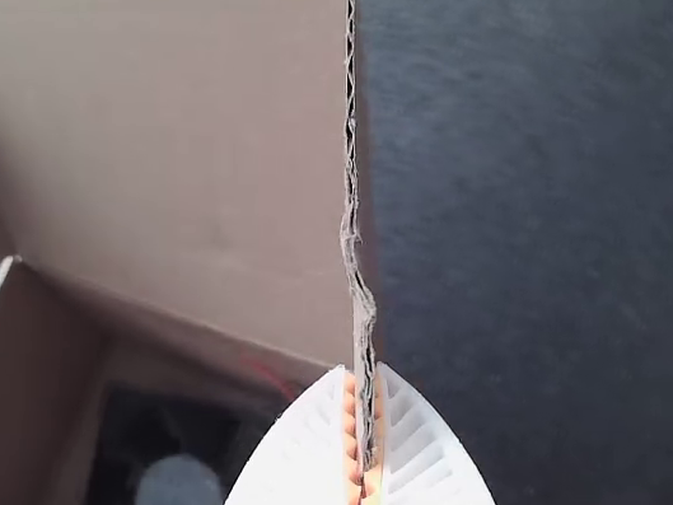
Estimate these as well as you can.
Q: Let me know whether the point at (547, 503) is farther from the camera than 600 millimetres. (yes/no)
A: no
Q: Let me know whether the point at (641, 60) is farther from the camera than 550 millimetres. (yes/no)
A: no
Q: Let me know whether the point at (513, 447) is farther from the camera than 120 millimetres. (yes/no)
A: yes
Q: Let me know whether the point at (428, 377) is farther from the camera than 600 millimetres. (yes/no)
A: no
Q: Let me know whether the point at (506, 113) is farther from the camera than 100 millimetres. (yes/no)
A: yes
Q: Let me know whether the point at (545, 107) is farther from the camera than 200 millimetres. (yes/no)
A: yes
